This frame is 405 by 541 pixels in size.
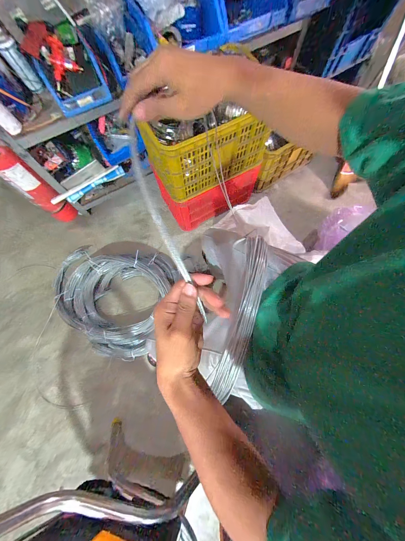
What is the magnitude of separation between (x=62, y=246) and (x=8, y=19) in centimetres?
104.6

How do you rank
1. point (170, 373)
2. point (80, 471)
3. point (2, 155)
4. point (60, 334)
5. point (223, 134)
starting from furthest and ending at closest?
1. point (60, 334)
2. point (80, 471)
3. point (2, 155)
4. point (223, 134)
5. point (170, 373)

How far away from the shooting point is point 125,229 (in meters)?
1.380

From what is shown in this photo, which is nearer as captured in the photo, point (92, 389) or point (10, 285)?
point (92, 389)

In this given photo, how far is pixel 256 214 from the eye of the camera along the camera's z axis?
1.144 metres

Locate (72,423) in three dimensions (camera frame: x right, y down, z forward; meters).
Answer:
(-0.708, 0.833, 1.097)

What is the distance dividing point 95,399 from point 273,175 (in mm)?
1706

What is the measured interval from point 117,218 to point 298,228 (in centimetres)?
120.9

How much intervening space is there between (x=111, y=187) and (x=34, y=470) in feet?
5.330

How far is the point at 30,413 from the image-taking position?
1199 millimetres

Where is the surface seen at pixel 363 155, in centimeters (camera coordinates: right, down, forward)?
(22.0, -15.7, 27.4)

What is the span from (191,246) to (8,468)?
5.179ft

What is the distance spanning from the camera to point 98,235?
1359 millimetres

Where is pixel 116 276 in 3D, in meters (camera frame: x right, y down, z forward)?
(-0.508, 0.033, 1.189)

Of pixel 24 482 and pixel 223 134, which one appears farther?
pixel 24 482

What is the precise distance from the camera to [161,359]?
9.87 inches

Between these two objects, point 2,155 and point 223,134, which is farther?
point 2,155

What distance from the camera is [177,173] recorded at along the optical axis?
31.72 inches

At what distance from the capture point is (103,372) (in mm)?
1188

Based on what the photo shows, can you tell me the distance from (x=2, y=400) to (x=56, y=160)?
4.583 feet

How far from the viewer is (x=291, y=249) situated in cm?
113.6

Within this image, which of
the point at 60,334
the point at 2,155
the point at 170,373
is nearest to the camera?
the point at 170,373

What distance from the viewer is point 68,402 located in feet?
3.635
